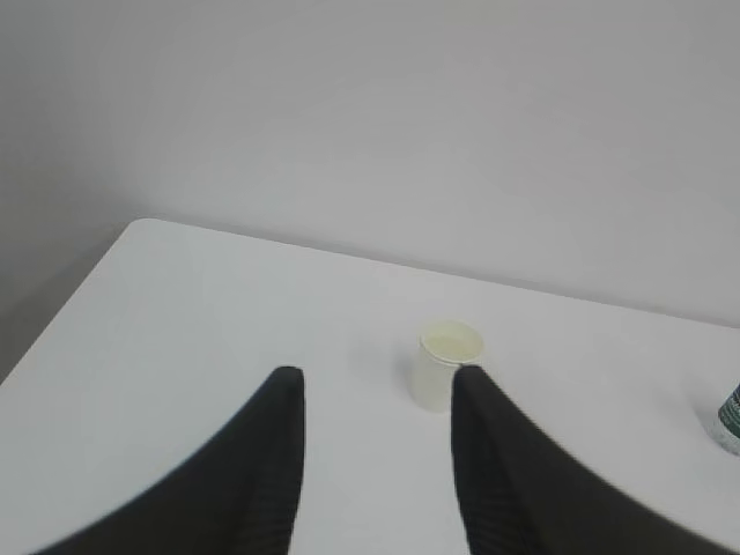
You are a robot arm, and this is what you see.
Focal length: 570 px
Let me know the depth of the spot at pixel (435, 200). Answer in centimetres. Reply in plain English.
It's roughly 84 centimeters from the lens.
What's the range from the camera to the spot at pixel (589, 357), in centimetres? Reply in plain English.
Looks like 77 centimeters.
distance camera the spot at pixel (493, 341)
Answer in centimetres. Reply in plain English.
About 76 centimeters from the camera.
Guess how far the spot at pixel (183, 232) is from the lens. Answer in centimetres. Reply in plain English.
I'd say 83 centimeters.
